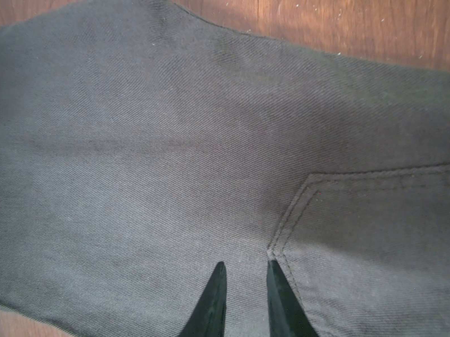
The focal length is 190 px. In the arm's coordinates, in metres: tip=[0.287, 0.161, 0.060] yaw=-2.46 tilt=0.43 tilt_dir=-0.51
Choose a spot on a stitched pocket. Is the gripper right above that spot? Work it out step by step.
Stitched pocket: at (396, 233)
Going straight down, the gripper lands at: (256, 234)
Offset right in the picture ~ 0.090 m
Offset up in the picture ~ 0.007 m
Picture right, in the arm's axes = (cos(yaw), sin(yaw)) = (cos(-2.46), sin(-2.46)) = (-0.777, -0.630)
Picture up, in the arm's axes = (-sin(yaw), cos(yaw)) = (0.630, -0.777)
Move = offset right * picture right + offset up * picture up = 0.090 * (-0.777, -0.630) + 0.007 * (0.630, -0.777) = (-0.066, -0.062) m
Goal = tip + move = (0.287, 0.161) + (-0.066, -0.062) = (0.221, 0.099) m
Length of the move = sqrt((-0.066)**2 + (-0.062)**2) = 0.091 m
Lined up (within 0.02 m)? 0.091 >= 0.02, so no
